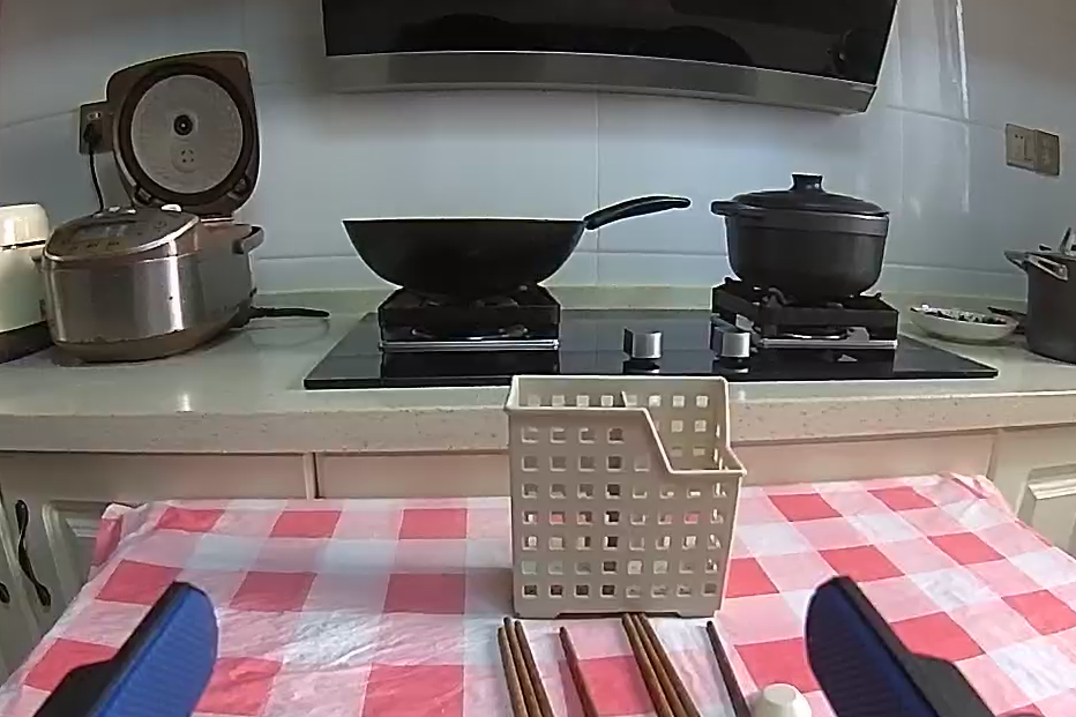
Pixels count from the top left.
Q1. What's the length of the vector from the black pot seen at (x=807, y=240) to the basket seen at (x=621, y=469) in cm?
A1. Just about 55.7 cm.

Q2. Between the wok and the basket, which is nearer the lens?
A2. Should be the basket.

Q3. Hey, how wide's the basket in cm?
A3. I'd put it at 14.3 cm.

